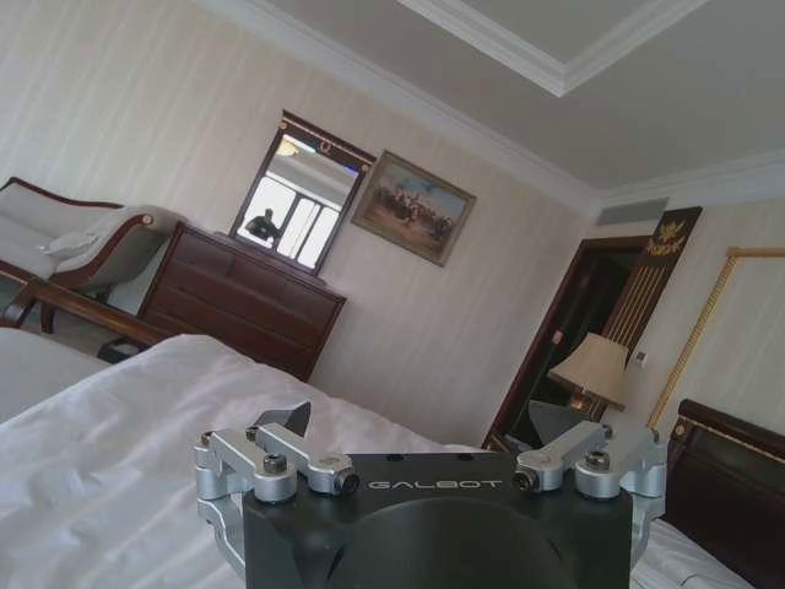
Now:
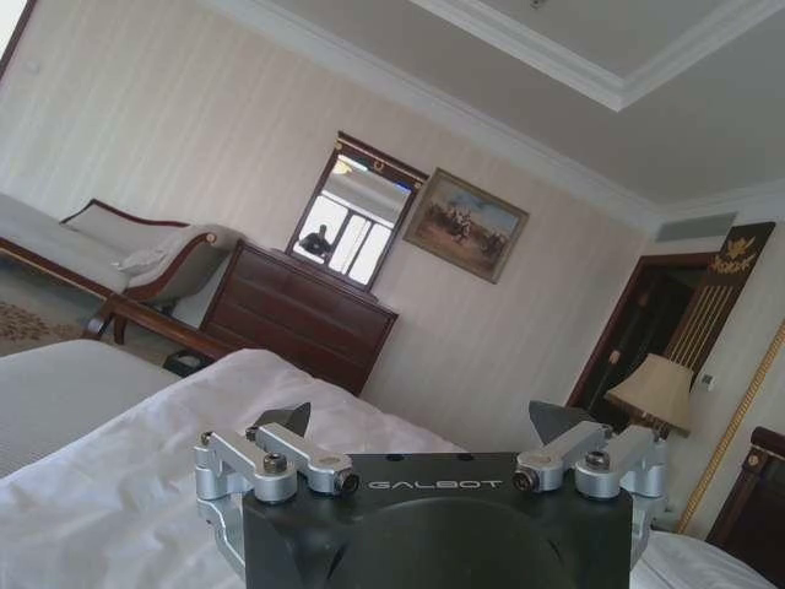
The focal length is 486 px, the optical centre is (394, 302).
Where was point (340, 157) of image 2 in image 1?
[285, 137]
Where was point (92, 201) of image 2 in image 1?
[12, 180]
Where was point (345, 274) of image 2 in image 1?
[293, 258]
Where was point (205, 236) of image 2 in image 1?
[141, 218]
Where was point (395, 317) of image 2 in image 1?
[343, 301]
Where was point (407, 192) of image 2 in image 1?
[355, 174]
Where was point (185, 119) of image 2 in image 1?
[117, 93]
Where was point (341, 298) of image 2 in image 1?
[288, 283]
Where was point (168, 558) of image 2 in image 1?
[85, 554]
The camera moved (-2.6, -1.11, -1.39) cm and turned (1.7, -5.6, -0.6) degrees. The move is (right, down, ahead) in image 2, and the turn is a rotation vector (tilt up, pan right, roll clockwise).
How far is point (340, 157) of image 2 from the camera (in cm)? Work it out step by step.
Match in image 1: (285, 137)
Lens distortion: small
Without the rotation = (285, 137) rotated by (-1.7, 5.6, 0.6) degrees = (336, 155)
Parallax in x = 336 - 340 = -4 px, too small to triangulate
Depth: about 353.5 cm
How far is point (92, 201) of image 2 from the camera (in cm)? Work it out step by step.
Match in image 1: (12, 180)
Lens distortion: small
Without the rotation = (12, 180) rotated by (-1.7, 5.6, 0.6) degrees = (87, 199)
Parallax in x = 87 - 92 = -5 px, too small to triangulate
Depth: about 341.8 cm
